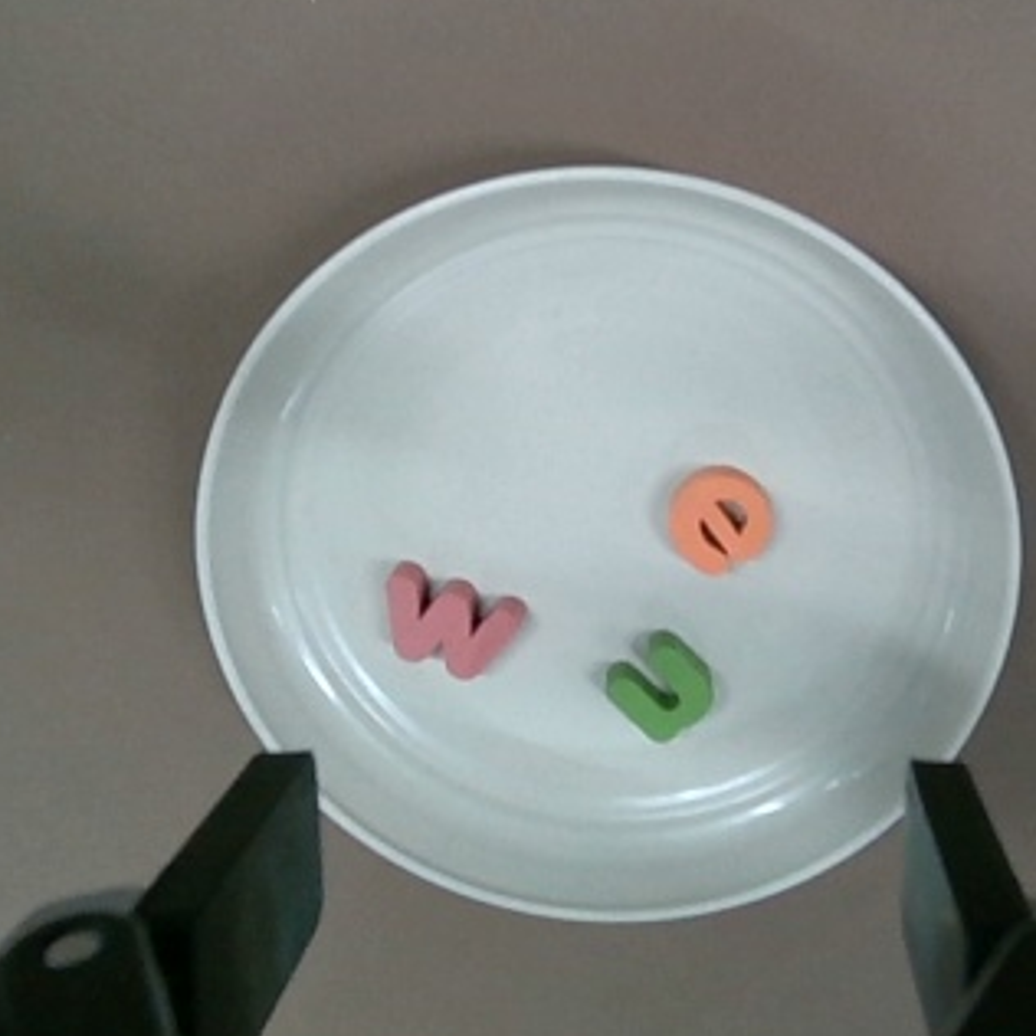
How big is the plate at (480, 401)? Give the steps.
Real size ~ 19.8 cm
Opposite edges: (198, 544), (1017, 544)
Size in the image = 1017 - 198 = 819 px
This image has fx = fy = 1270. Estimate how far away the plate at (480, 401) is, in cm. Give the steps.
Depth = focal length * real size / size in the image = 1270 * 19.8 / 819 = 30.7 cm
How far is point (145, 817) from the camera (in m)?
0.358
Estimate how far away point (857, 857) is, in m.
0.357
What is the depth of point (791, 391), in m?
0.313
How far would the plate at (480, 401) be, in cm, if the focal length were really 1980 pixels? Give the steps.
Depth = focal length * real size / size in the image = 1980 * 19.8 / 819 = 47.9 cm
